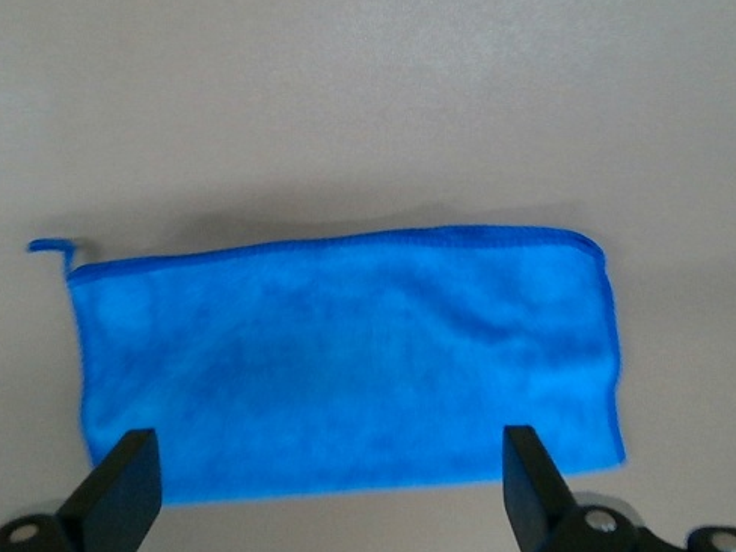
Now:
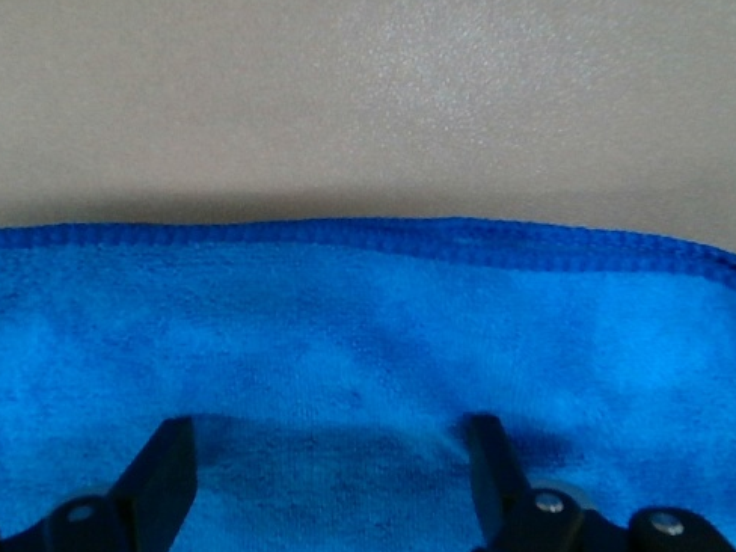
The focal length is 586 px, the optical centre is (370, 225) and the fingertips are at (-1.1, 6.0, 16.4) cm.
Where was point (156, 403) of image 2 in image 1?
[313, 323]
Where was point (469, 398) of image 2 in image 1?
[462, 311]
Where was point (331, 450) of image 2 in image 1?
[398, 339]
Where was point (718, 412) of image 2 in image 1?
[583, 309]
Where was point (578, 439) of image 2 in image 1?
[515, 327]
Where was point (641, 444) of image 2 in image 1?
[547, 327]
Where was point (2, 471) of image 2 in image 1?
[242, 359]
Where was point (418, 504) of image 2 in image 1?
[441, 363]
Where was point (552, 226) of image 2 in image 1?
[495, 226]
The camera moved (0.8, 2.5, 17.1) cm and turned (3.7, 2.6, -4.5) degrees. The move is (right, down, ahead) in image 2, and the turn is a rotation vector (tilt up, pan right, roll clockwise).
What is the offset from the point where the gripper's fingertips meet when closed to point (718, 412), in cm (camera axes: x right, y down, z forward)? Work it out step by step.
Match in image 1: (583, 309)
Lens distortion: small
Corrected for the turn = (583, 309) rotated by (-3.7, -2.6, 4.5) degrees = (547, 362)
Disparity in x = 547 - 718 = -171 px
Pixels from centre = 547 - 370 = 177 px
Depth = (focal length * move right - pixels from centre * move ahead) / disparity = (586 * 0.8 - 177 * 17.1) / (-171) = (468.8 - 3026.7) / (-171) = -2557.9 / (-171) = 15.0 cm
Right of the camera = (x - centre x) * depth / focal length = (718 - 370) * 15.0 / 586 = 8.9 cm
Down from the camera = (y - centre y) * depth / focal length = (412 - 225) * 15.0 / 586 = 4.8 cm
Offset = (right, down, depth) - fingertips = (8.9, 4.8, 15.0) - (-1.1, 6.0, 16.4) = (10.0, -1.2, -1.4) cm
Between the fingers? no
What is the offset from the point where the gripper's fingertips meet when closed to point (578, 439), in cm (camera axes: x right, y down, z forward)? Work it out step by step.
Match in image 1: (515, 327)
Lens distortion: small
Corrected for the turn = (515, 327) rotated by (-3.7, -2.6, 4.5) degrees = (479, 375)
Disparity in x = 479 - 578 = -99 px
Pixels from centre = 479 - 370 = 109 px
Depth = (focal length * move right - pixels from centre * move ahead) / disparity = (586 * 0.8 - 109 * 17.1) / (-99) = (468.8 - 1863.9) / (-99) = -1395.1 / (-99) = 14.1 cm
Right of the camera = (x - centre x) * depth / focal length = (578 - 370) * 14.1 / 586 = 5.0 cm
Down from the camera = (y - centre y) * depth / focal length = (439 - 225) * 14.1 / 586 = 5.1 cm
Offset = (right, down, depth) - fingertips = (5.0, 5.1, 14.1) - (-1.1, 6.0, 16.4) = (6.1, -0.9, -2.3) cm
Between the fingers? no
